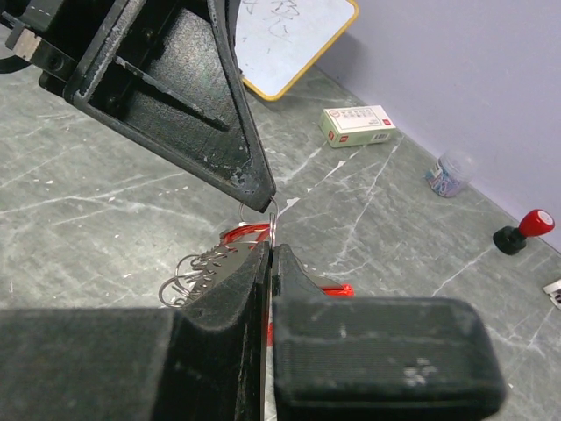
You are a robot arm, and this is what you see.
(1) depth of the spot at <117, 89>
Tell me briefly.
Solution: It's roughly 0.137 m from the lens.
(2) Quick check: how far is the spot at <152, 182> from the spot at <131, 130>? Tell me briefly.
Solution: Approximately 0.293 m.
(3) what depth is the spot at <401, 94> at
Tell me briefly.
Solution: It's roughly 0.616 m from the lens.
(4) Depth-wise, the spot at <102, 270> or the spot at <492, 321>: which comes first? Tell me briefly.
Solution: The spot at <102, 270> is in front.
(5) Give the 3D distance separating the spot at <541, 324> and the spot at <117, 89>. Tell me briefly.
Solution: Approximately 0.560 m.
(6) hey which is further back, the spot at <131, 130> or the spot at <541, 324>
Tell me briefly.
Solution: The spot at <541, 324> is further away.
